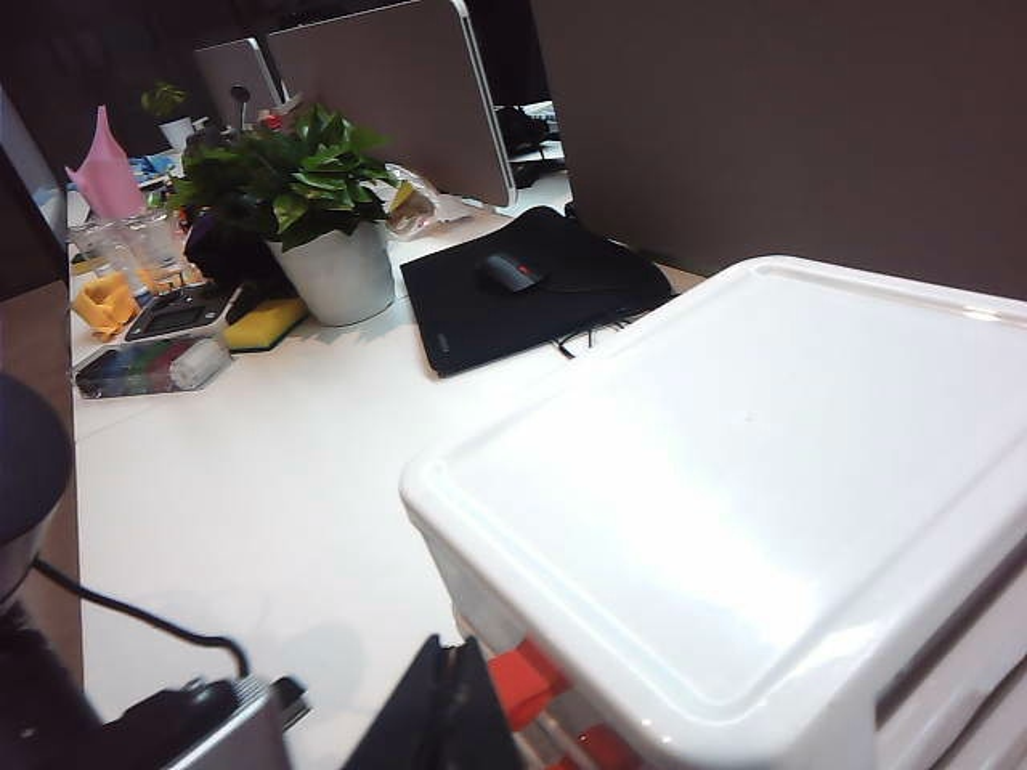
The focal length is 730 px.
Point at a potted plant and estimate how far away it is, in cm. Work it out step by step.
Position in the image: (297, 188)
Edge pixels: (271, 249), (366, 129)
Size in pixels = sqrt((366 - 271)**2 + (249 - 129)**2) = 153 px
Actual size ~ 19.8 cm
Depth = focal length * actual size / size in pixels = 730 * 19.8 / 153 = 94.5 cm
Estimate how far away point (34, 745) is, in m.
0.204
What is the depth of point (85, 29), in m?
3.101
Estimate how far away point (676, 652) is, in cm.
14.0
